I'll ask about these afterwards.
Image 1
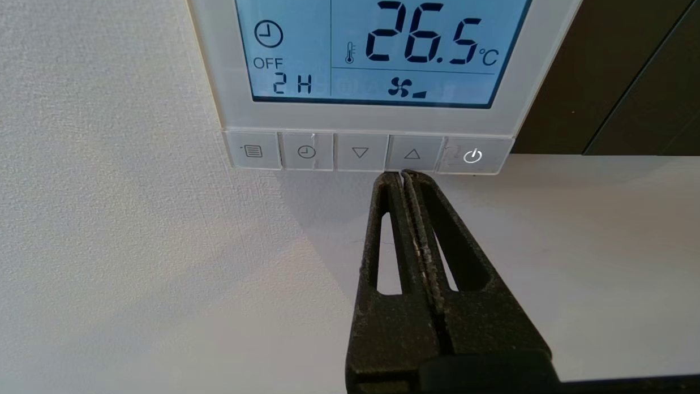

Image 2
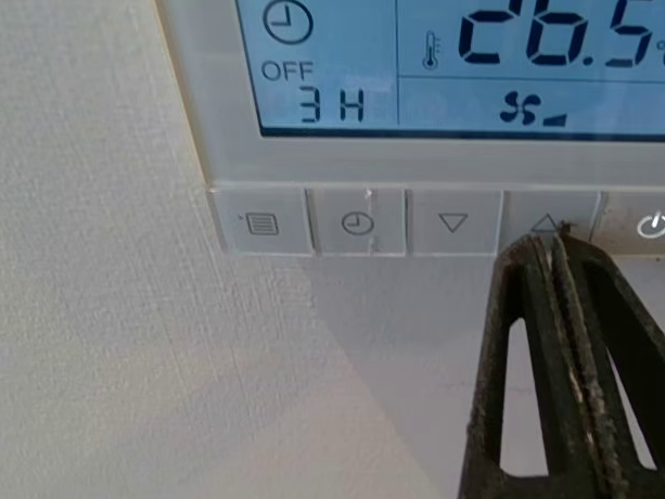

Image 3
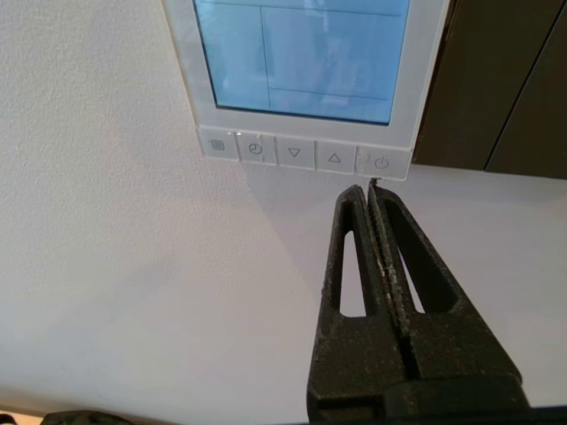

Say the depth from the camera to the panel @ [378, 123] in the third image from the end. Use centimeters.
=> 10.2cm
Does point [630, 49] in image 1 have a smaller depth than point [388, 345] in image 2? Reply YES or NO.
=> YES
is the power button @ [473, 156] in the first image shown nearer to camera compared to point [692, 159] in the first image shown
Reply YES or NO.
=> YES
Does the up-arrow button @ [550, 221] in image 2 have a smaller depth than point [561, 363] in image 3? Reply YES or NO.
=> YES
